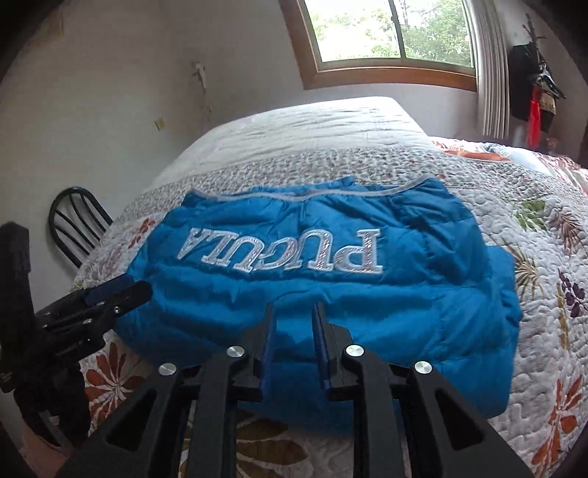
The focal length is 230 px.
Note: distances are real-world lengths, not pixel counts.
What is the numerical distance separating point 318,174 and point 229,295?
0.972 feet

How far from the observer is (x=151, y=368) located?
0.688 ft

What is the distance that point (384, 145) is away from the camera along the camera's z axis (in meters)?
0.436

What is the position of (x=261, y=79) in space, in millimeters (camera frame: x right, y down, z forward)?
(-254, -1325, 1370)

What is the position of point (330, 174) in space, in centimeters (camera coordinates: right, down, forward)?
(6.6, -13.6, 38.6)

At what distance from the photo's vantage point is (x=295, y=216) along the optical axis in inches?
9.53

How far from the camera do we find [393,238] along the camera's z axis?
0.589 ft

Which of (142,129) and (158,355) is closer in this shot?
(158,355)

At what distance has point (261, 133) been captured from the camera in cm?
71.1

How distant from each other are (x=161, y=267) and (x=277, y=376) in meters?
0.187

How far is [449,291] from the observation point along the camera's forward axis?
0.140 metres

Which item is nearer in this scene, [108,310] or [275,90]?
[108,310]

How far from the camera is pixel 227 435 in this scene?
0.042 metres

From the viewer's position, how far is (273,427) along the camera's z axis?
0.149 m

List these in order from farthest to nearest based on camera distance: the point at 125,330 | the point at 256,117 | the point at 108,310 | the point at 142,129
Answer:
the point at 142,129 > the point at 256,117 > the point at 125,330 > the point at 108,310

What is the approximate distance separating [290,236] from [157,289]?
15.1 centimetres

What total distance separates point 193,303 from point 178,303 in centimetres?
1.9
